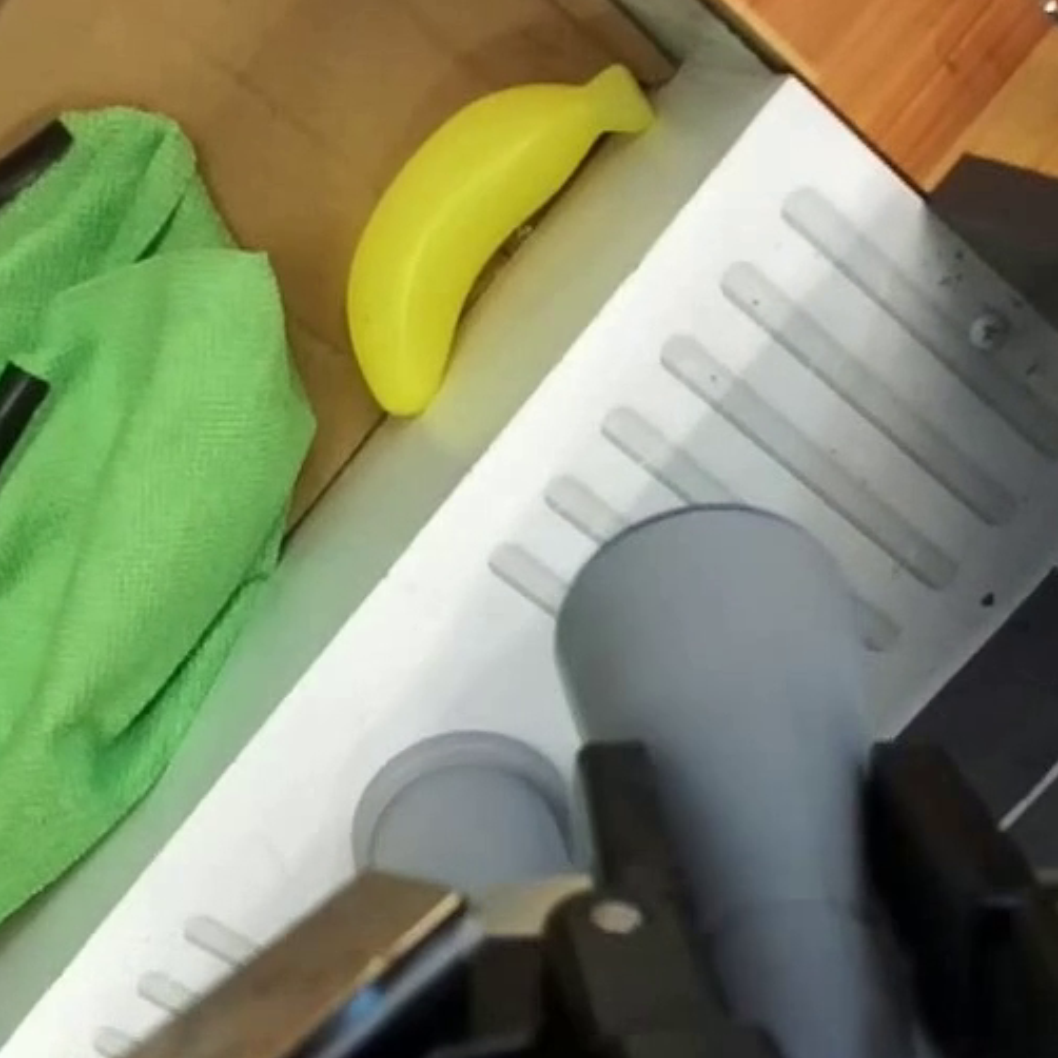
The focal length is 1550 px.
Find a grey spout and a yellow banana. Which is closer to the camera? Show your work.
Grey spout: at (721, 629), depth ≈ 17.2 cm
Yellow banana: at (462, 237), depth ≈ 37.1 cm
Compare the depths: 17.2 < 37.1
Closer: grey spout
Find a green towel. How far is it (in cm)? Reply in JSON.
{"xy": [36, 574], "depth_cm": 37.1}
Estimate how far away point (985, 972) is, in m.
0.13
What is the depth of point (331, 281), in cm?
39.0
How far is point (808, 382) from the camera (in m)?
0.32
